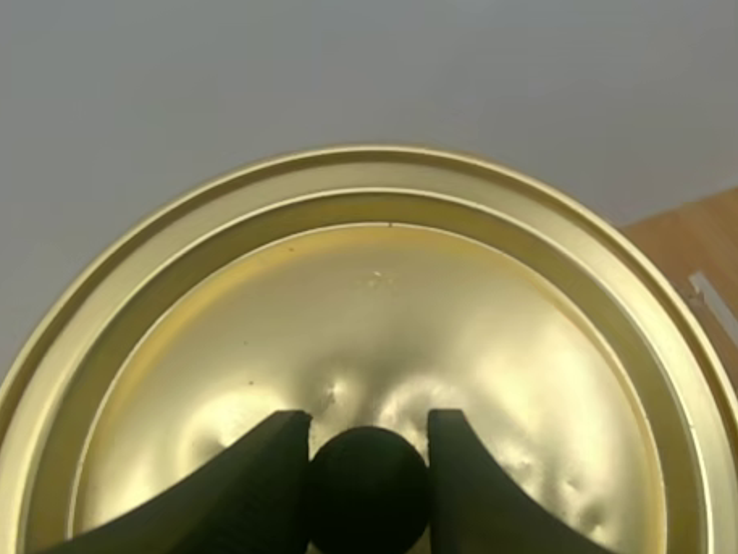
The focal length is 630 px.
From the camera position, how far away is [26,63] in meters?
0.237

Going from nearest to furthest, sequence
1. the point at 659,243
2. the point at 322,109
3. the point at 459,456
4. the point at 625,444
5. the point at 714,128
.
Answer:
the point at 459,456
the point at 625,444
the point at 322,109
the point at 714,128
the point at 659,243

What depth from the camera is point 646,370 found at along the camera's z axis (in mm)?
137

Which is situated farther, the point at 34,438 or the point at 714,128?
the point at 714,128

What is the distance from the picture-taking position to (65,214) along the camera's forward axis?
0.993 feet

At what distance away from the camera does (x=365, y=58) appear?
0.917 ft

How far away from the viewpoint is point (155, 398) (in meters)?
0.147

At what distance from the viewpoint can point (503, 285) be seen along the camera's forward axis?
0.148 metres

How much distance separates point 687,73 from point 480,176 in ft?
0.894

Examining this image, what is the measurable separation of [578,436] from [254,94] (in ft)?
0.673

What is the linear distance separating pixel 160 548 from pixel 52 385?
85 millimetres

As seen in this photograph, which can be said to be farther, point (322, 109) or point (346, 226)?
point (322, 109)

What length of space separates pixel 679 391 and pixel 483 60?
0.213 metres

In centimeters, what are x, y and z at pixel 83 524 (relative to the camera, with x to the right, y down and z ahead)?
(-6.0, 5.3, 14.0)

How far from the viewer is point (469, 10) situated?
0.898 ft

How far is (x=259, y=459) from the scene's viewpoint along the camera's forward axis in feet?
0.323

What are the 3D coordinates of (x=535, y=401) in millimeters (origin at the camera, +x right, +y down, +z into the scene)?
(38, 28, 140)

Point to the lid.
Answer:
(360, 362)
